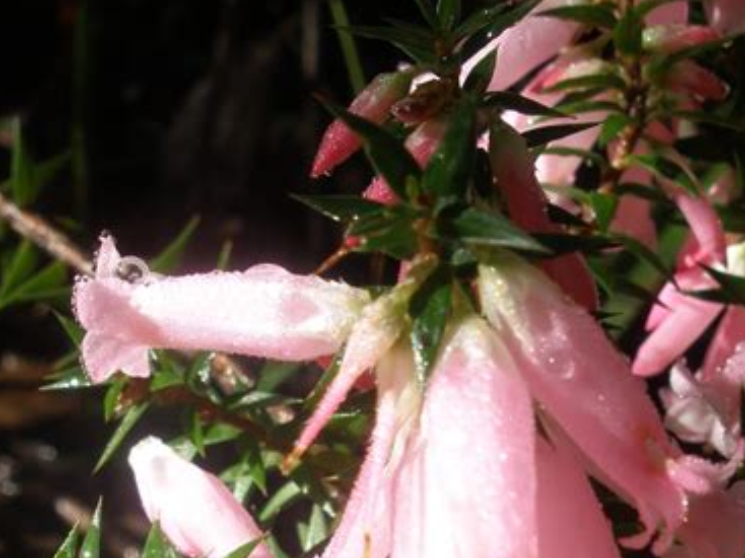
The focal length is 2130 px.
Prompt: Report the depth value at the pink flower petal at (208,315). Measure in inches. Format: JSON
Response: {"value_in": 4.7}

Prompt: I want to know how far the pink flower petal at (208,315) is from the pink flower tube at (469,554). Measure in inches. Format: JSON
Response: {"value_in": 0.9}

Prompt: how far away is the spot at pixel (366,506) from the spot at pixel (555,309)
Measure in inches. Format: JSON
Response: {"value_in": 0.6}

